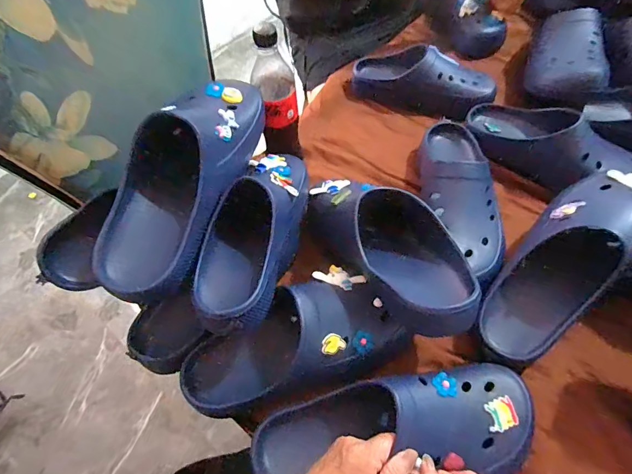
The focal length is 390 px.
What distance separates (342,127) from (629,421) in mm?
585

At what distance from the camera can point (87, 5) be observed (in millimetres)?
476

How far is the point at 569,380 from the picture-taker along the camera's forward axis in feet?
1.45

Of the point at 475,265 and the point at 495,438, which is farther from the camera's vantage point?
the point at 475,265

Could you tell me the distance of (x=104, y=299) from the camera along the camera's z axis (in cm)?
117.4

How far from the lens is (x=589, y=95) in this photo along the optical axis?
0.66m

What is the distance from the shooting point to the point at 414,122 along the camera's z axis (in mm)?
729

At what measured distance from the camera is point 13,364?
110.9 cm

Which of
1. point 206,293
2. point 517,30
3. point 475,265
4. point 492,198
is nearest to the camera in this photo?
point 206,293

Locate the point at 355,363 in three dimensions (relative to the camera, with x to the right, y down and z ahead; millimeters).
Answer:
(44, 143, 442)

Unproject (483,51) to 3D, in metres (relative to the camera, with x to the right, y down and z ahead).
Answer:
(0.357, -0.396, 0.840)

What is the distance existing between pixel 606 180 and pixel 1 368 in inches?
57.04

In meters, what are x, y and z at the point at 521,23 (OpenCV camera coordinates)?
(0.482, -0.502, 0.927)

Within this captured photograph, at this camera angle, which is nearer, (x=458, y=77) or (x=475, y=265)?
(x=475, y=265)

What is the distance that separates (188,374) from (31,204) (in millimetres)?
1326

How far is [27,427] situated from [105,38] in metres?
1.02

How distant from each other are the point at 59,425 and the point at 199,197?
3.179 ft

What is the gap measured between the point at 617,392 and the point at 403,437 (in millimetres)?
252

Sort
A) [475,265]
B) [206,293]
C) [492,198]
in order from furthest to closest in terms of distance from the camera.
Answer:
[492,198], [475,265], [206,293]

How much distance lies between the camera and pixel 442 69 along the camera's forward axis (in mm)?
692

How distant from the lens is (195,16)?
0.62 metres

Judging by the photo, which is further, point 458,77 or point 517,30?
point 517,30

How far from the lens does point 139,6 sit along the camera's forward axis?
53.8 centimetres
